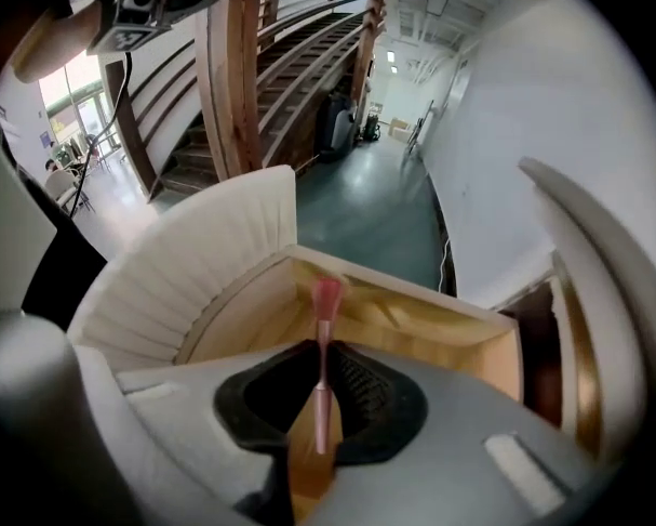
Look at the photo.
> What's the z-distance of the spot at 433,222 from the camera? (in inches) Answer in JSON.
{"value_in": 58.4}
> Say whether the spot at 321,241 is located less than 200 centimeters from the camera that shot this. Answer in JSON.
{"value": true}
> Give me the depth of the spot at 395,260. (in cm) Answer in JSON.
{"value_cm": 113.8}
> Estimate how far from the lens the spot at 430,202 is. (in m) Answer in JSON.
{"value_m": 1.683}
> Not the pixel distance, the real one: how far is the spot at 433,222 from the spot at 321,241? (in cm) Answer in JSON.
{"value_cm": 121.8}
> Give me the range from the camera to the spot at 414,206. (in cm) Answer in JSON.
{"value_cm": 156.5}
